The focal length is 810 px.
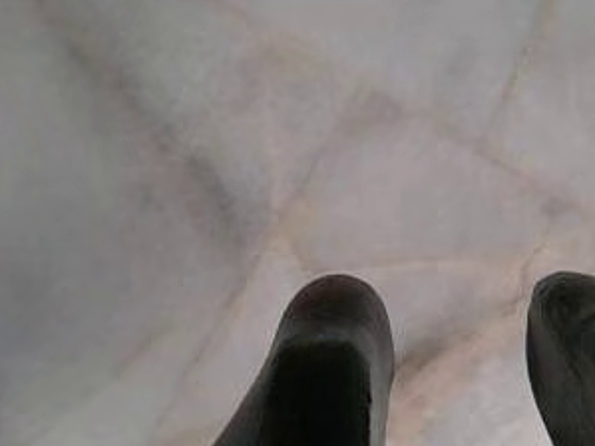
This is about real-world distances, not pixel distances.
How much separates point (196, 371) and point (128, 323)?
6.8 centimetres

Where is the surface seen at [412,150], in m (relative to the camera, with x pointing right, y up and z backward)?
(0.099, 0.061, -0.670)

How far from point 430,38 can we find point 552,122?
12.7 centimetres

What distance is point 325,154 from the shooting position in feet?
2.215

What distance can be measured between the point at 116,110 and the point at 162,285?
0.505 ft

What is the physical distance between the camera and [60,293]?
67.0 cm

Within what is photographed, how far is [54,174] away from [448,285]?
340 mm

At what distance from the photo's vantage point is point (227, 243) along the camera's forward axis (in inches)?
26.28

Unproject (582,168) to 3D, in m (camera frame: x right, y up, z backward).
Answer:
(0.241, 0.046, -0.657)

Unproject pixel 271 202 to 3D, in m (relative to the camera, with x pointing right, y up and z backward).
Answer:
(-0.020, 0.017, -0.671)

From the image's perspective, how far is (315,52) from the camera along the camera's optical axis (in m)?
0.691

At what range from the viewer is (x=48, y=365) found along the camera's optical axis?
661mm

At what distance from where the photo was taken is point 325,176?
67.2 centimetres

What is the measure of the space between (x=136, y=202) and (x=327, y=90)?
0.185 metres

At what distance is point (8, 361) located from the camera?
0.664 m

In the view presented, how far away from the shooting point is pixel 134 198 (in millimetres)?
679

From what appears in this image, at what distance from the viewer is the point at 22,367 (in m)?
0.663

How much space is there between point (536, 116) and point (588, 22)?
97 millimetres
